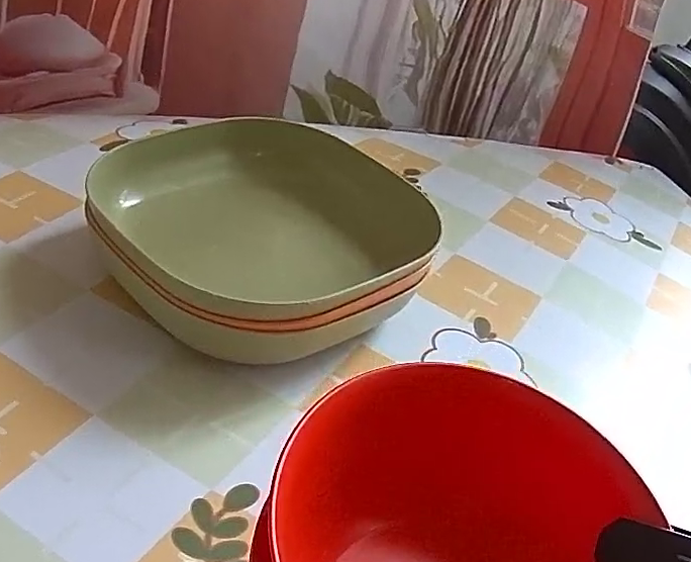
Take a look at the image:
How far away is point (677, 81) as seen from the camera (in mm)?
862

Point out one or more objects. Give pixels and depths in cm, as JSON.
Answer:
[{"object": "green plates", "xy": [264, 243], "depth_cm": 37.9}, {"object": "red bowls", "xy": [472, 526], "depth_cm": 21.6}]

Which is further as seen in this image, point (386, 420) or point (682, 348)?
point (682, 348)

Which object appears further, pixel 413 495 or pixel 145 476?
pixel 145 476

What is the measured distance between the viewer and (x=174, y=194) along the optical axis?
0.382m

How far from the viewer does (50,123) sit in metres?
0.470

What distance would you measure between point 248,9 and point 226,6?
19 millimetres

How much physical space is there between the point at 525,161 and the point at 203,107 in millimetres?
279

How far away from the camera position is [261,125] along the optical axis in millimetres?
412

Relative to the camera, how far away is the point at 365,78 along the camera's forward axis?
27.38 inches

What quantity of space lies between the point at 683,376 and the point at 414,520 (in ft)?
0.848

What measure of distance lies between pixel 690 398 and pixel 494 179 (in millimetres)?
223

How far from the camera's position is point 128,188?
36.4 centimetres

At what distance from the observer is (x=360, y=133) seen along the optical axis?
22.19 inches

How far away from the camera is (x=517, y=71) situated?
74.6 centimetres

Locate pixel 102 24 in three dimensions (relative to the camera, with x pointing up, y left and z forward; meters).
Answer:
(0.216, 0.192, 0.572)

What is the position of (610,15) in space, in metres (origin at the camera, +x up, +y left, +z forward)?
(0.292, -0.276, 0.736)

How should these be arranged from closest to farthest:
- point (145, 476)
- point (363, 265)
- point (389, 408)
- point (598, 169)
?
1. point (389, 408)
2. point (145, 476)
3. point (363, 265)
4. point (598, 169)
